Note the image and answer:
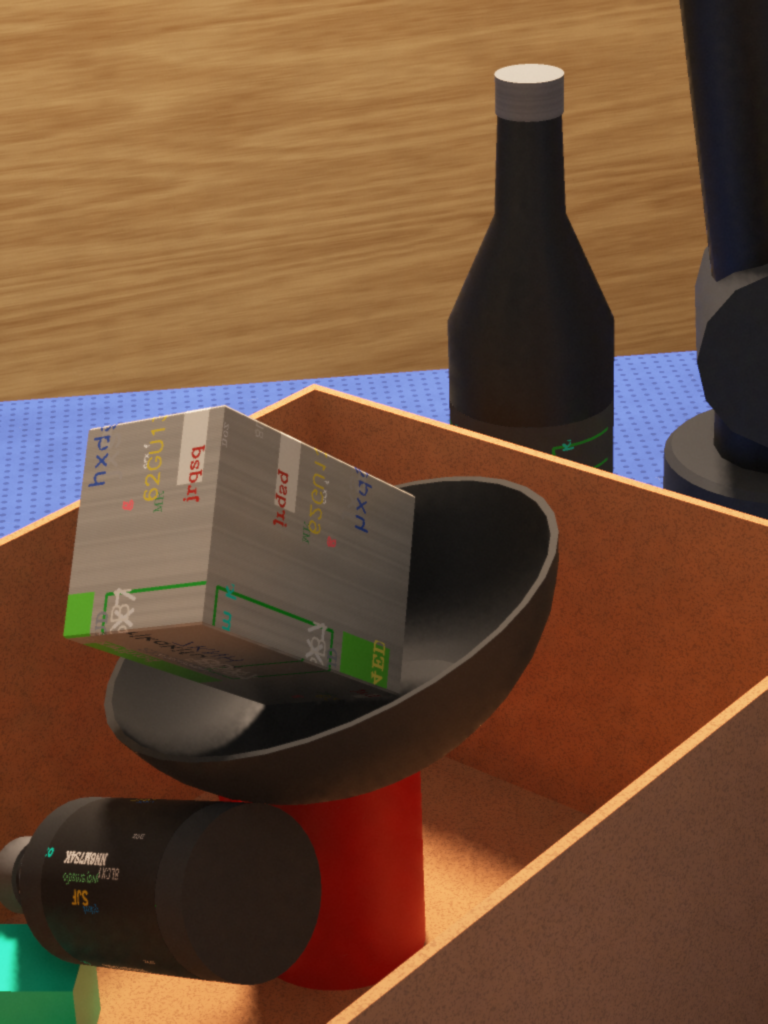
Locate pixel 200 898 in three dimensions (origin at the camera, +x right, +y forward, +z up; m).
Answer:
(-0.062, 0.778, -0.131)

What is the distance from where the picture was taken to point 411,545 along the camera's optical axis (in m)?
0.900

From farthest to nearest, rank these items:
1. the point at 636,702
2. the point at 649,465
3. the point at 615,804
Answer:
the point at 649,465 > the point at 636,702 > the point at 615,804

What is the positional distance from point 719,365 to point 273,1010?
459 mm

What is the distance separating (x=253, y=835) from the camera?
79.5cm

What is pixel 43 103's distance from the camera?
315.4cm

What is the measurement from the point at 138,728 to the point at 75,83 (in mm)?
2439

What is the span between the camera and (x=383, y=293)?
345.4 centimetres

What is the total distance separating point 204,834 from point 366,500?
5.53 inches

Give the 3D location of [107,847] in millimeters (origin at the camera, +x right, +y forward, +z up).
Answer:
(-98, 812, -119)

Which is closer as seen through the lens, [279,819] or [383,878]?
[279,819]

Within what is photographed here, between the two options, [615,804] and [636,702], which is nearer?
[615,804]

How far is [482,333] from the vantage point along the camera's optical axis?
101.7 centimetres

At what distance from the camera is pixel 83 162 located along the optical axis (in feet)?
10.525

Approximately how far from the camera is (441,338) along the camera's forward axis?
3520 millimetres

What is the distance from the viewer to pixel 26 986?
84.9cm

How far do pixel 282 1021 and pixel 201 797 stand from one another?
164 millimetres
